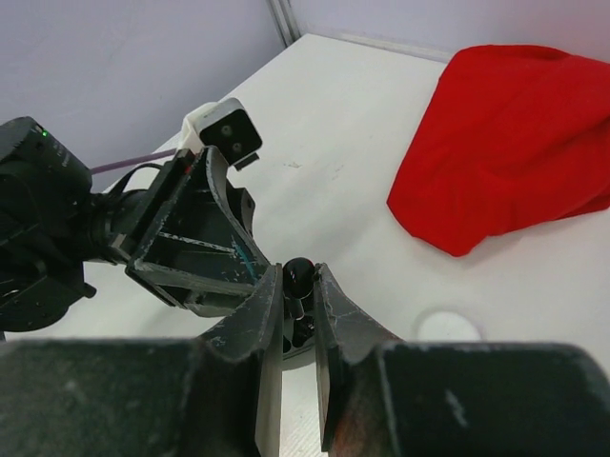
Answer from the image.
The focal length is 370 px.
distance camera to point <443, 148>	38.9 centimetres
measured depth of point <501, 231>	33.5 centimetres
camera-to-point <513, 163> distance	33.0 centimetres
